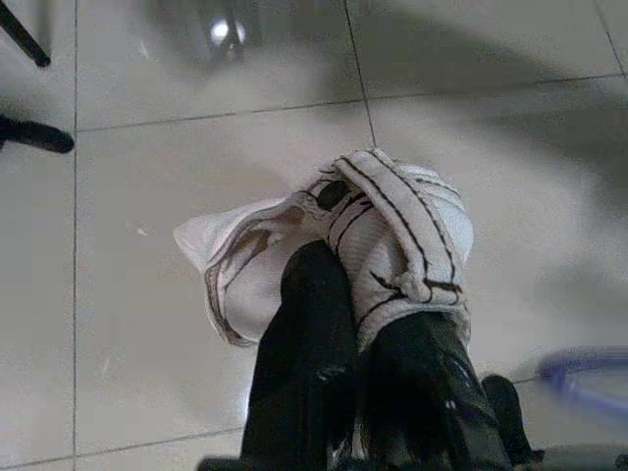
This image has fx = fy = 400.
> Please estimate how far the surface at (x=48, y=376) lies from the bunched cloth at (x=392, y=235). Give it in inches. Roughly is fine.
Around 31 in, point to point.
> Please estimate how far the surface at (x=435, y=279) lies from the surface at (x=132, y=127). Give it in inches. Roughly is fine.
Around 33 in, point to point.
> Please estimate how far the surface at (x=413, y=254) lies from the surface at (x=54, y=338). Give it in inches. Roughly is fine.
Around 31 in, point to point.
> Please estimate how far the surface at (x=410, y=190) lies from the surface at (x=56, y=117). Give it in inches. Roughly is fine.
Around 36 in, point to point.
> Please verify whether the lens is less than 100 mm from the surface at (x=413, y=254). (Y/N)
Y
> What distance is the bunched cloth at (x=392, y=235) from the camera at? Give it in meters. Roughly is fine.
Around 0.07 m.
